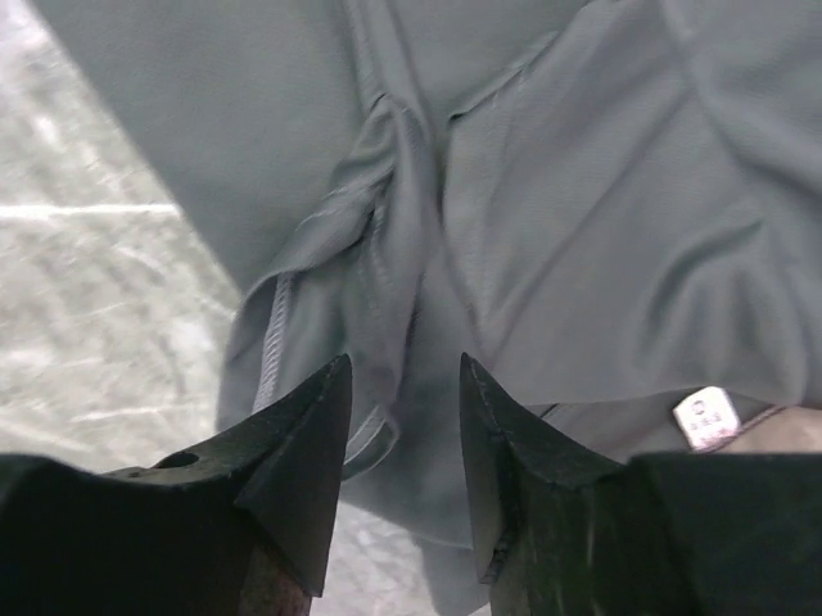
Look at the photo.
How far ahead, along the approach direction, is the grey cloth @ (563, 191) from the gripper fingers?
Approximately 54 mm.

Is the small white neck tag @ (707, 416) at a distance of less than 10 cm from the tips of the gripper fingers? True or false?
false

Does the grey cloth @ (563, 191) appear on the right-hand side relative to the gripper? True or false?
true

